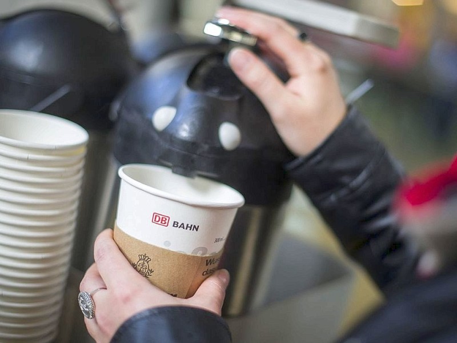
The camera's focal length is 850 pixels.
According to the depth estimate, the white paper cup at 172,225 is 598 mm from the camera.
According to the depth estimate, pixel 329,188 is 763 mm from the camera.
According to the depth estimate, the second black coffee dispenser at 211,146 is 683 mm from the camera.
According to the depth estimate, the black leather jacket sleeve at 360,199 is 771 mm from the camera.
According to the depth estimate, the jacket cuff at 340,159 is 751 mm from the camera.
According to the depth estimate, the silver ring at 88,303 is 615 mm from the camera.
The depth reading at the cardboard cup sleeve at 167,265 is 609 mm.
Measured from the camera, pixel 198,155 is 680 mm away.
